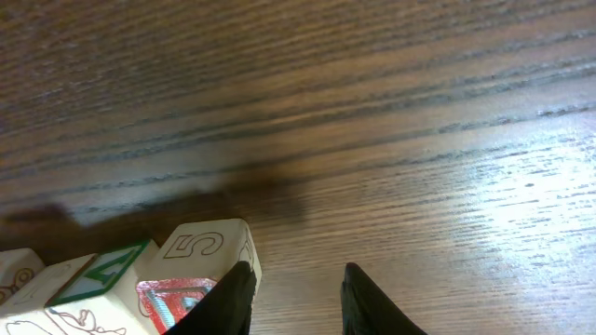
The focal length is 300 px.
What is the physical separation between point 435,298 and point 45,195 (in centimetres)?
16.3

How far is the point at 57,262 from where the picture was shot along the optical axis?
0.136m

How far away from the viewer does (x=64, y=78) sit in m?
0.098

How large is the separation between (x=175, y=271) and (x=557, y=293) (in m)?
0.140

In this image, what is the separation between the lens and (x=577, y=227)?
101mm

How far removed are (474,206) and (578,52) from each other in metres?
0.051

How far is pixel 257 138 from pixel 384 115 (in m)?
0.041

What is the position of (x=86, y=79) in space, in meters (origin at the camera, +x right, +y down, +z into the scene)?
(-0.068, -0.028, 0.098)

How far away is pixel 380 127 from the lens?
3.70 inches

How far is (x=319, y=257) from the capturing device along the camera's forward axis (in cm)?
11.8

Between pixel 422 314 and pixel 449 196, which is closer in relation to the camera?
pixel 449 196

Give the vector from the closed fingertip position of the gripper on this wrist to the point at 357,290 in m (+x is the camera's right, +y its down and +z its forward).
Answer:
(0.015, -0.004, -0.021)

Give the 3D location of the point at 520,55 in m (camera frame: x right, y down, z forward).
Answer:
(0.061, -0.030, 0.081)

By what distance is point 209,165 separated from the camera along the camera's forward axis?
0.348 feet

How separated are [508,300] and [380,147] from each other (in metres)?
0.084

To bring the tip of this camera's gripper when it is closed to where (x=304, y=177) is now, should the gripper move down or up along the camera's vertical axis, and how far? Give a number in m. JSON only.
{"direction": "up", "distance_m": 0.031}

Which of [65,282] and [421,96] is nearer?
[421,96]

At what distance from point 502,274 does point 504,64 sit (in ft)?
0.256

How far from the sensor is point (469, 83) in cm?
8.6

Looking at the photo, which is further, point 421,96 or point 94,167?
point 94,167

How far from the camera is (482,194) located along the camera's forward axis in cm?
10.0

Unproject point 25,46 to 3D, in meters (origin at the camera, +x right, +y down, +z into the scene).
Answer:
(-0.086, -0.038, 0.095)

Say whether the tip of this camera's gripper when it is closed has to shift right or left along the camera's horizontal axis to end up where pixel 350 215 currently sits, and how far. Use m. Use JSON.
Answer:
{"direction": "right", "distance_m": 0.020}

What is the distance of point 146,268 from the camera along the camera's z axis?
0.104 metres

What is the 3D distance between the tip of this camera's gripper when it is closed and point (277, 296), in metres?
0.042
